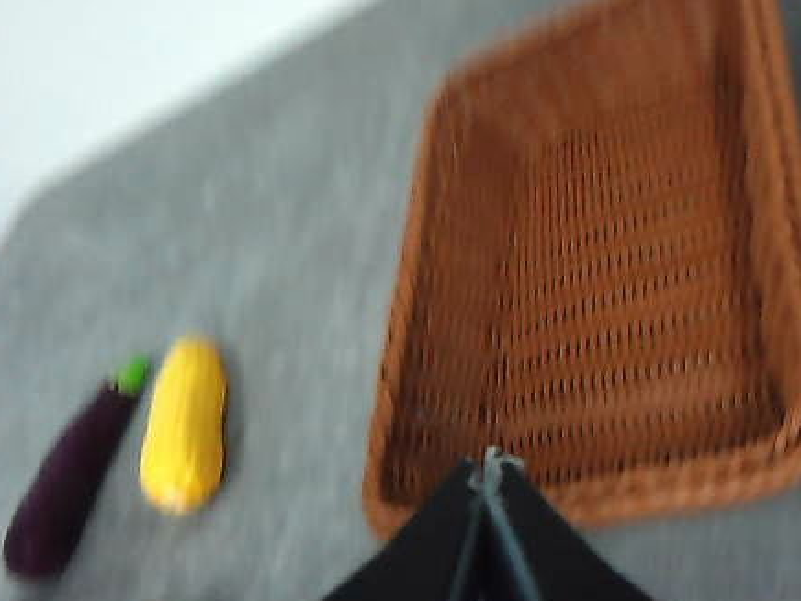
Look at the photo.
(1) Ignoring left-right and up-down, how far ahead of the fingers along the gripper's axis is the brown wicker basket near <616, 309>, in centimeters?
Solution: 23.5
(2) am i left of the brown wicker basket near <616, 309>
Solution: yes
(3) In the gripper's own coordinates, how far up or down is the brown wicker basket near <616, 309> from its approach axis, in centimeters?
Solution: 6.0 down
